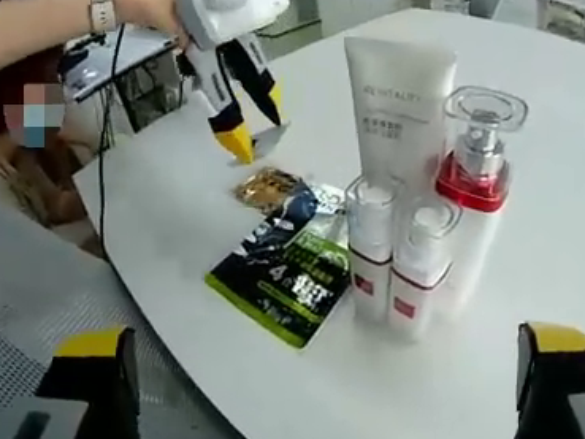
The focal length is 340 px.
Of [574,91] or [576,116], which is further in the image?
[574,91]

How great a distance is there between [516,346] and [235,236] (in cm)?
26.7

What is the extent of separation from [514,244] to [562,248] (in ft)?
0.168

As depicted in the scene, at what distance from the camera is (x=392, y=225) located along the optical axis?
0.537 ft

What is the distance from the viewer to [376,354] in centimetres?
21.9

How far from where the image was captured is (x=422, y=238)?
147 millimetres

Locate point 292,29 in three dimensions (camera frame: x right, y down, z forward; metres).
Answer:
(-0.039, -2.002, 3.133)

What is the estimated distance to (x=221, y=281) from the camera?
0.952 ft

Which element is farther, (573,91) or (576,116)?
(573,91)

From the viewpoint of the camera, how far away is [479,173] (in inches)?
5.46

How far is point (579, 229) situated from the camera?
0.785 feet

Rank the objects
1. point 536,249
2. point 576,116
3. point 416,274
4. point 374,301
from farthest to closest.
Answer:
point 576,116 → point 536,249 → point 374,301 → point 416,274

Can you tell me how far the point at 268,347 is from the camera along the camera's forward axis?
0.239 metres

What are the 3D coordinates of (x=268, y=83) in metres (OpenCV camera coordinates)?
(-0.027, -0.143, 0.332)

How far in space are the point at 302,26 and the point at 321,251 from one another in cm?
352.7

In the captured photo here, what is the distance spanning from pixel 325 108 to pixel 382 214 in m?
0.360

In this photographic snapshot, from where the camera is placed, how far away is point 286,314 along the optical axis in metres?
0.255
